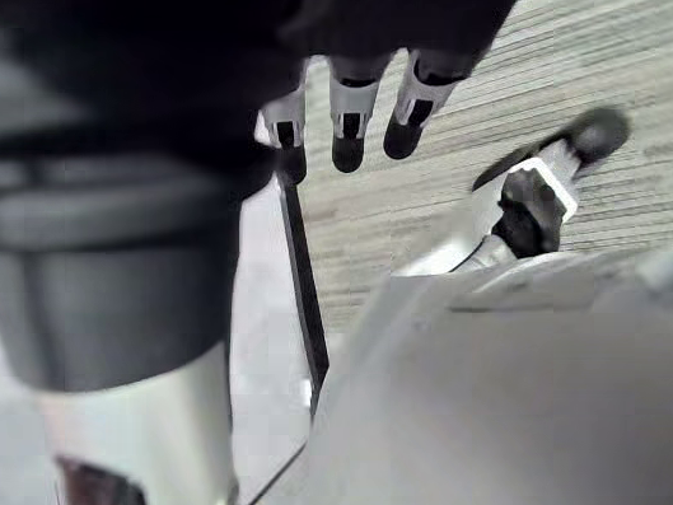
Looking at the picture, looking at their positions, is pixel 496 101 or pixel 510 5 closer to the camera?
pixel 510 5

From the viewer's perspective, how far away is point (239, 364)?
0.554 metres

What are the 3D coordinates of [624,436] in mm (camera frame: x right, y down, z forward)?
(63, 41, 92)

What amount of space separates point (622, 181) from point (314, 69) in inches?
19.77

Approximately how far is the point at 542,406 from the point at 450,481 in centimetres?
3.1

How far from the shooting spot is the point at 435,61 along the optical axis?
11.1 cm

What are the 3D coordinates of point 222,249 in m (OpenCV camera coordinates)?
(-0.019, 0.000, 0.061)

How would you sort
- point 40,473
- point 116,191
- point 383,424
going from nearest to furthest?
point 116,191, point 383,424, point 40,473

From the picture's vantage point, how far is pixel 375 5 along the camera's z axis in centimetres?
4.8

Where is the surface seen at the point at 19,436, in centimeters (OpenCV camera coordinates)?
(-24.9, 14.6, 28.0)

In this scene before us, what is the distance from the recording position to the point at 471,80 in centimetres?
60.6

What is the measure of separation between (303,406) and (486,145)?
533 millimetres

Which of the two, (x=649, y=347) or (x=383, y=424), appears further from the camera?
(x=383, y=424)

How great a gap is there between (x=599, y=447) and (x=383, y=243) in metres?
0.580

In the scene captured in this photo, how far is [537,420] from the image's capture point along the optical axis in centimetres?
10.4

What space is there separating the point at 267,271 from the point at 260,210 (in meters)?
0.116

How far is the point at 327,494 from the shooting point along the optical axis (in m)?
0.129

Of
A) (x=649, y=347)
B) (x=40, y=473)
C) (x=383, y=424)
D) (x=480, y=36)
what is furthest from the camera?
(x=40, y=473)

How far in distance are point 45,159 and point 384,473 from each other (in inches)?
4.71

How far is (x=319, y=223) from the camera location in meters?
0.710

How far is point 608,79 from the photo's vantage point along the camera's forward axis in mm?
547

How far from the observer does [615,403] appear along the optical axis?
9.9 centimetres

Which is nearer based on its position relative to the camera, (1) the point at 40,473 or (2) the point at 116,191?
(2) the point at 116,191
